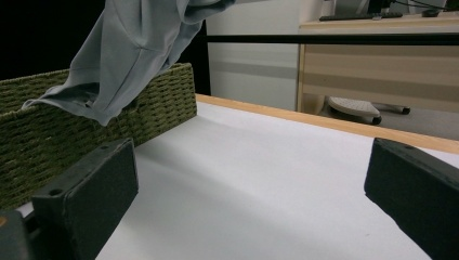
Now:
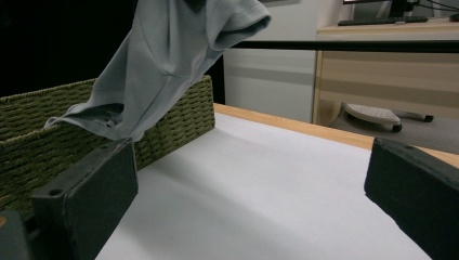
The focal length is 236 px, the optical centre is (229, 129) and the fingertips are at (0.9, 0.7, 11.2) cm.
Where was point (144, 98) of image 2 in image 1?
[119, 72]
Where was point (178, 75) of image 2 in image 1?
[150, 48]
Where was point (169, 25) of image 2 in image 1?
[141, 1]
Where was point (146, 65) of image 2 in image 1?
[119, 39]
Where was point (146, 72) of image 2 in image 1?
[119, 45]
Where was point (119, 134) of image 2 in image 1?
[97, 111]
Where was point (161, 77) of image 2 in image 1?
[134, 50]
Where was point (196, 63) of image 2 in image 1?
[169, 39]
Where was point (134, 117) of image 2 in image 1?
[110, 91]
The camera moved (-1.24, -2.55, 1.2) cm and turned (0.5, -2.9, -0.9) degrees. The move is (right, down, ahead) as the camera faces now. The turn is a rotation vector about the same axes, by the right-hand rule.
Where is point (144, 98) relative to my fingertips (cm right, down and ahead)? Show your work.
Same point in image 1: (119, 72)
Lens distortion: small
Without the rotation = (119, 72) rotated by (-0.5, 2.9, 0.9) degrees = (134, 74)
Parallax in y = 74 - 98 = -24 px
Pixels from centre = 74 - 129 = -55 px
Depth = (focal length * move down - pixels from centre * move ahead) / parallax = (236 * (-2.55) - (-55) * 1.2) / (-24) = (-601.8 - (-66)) / (-24) = -535.8 / (-24) = 22.3 cm
Right of the camera = (x - centre x) * depth / focal length = (144 - 229) * 22.3 / 236 = -8.0 cm
Down from the camera = (y - centre y) * depth / focal length = (98 - 129) * 22.3 / 236 = -2.9 cm
Offset = (right, down, depth) - fingertips = (-8.0, -2.9, 22.3) - (0.9, 0.7, 11.2) = (-8.9, -3.6, 11.1) cm
If I closed now, would that point be between the fingertips? no
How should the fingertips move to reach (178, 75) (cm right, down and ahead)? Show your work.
Same point in image 1: (150, 48)
Lens distortion: small
Without the rotation = (150, 48) rotated by (-0.5, 2.9, 0.9) degrees = (165, 50)
Parallax in y = 50 - 75 = -25 px
Pixels from centre = 50 - 129 = -79 px
Depth = (focal length * move down - pixels from centre * move ahead) / parallax = (236 * (-2.55) - (-79) * 1.2) / (-25) = (-601.8 - (-94.8)) / (-25) = -507 / (-25) = 20.3 cm
Right of the camera = (x - centre x) * depth / focal length = (178 - 229) * 20.3 / 236 = -4.4 cm
Down from the camera = (y - centre y) * depth / focal length = (75 - 129) * 20.3 / 236 = -4.6 cm
Offset = (right, down, depth) - fingertips = (-4.4, -4.6, 20.3) - (0.9, 0.7, 11.2) = (-5.3, -5.3, 9.1) cm
If I closed now, would that point be between the fingertips? no
